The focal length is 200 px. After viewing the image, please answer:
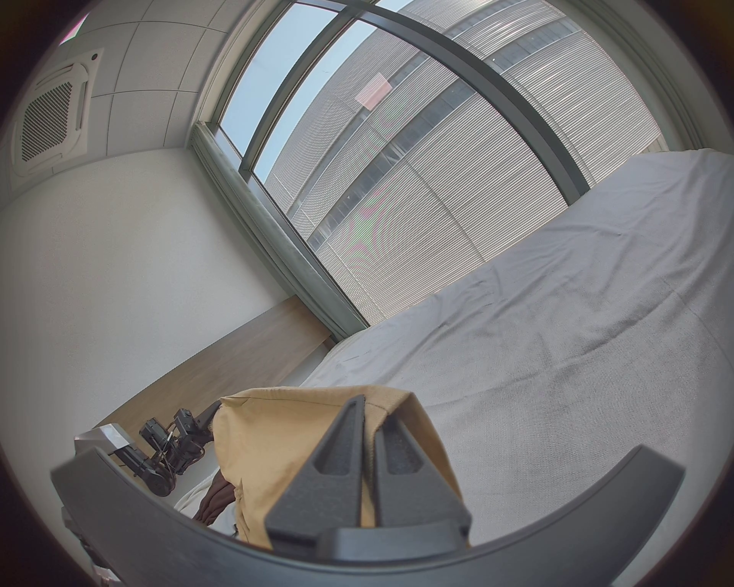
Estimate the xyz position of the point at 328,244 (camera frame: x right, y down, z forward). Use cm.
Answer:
(-26.1, -34.0, 131.8)

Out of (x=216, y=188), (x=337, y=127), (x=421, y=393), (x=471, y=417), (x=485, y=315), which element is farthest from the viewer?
(x=216, y=188)

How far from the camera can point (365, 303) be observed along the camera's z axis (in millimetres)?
1348

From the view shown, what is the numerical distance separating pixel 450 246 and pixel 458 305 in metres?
0.497

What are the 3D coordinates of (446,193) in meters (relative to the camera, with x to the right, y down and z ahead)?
(0.397, -0.500, 0.880)

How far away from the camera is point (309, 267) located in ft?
4.091

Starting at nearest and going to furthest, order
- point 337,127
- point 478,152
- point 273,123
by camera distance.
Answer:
point 478,152
point 337,127
point 273,123

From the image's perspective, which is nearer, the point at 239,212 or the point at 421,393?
the point at 421,393

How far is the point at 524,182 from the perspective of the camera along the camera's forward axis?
689 millimetres

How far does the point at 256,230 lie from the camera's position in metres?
1.268

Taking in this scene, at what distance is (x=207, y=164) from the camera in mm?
1259

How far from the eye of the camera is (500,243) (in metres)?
0.842

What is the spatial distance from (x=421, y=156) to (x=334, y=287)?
3.121 feet

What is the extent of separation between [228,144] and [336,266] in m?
1.645

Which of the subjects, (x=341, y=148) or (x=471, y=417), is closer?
(x=471, y=417)

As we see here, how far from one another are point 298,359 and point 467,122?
62.05 inches

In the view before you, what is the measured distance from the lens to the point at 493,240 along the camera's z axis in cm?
85.5

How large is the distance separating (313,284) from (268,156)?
111.7cm

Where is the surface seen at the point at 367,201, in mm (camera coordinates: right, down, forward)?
(5, -533, 1082)

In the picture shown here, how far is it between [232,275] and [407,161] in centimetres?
130.2

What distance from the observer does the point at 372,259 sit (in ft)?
3.961

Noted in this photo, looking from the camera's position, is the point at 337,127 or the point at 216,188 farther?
the point at 216,188

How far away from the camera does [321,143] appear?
41.67 inches
